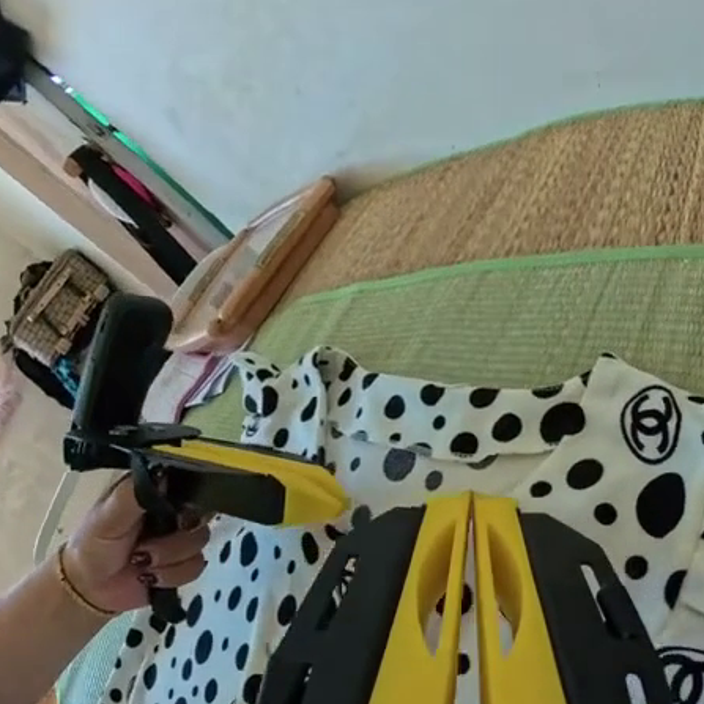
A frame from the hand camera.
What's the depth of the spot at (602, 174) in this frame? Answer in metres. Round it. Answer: about 0.33 m
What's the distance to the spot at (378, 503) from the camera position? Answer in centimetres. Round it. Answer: about 25 cm
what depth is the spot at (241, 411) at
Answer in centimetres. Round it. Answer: about 51 cm
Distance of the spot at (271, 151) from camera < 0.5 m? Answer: no
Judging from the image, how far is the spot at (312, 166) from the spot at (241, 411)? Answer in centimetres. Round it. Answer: about 46 cm
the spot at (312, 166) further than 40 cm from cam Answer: yes
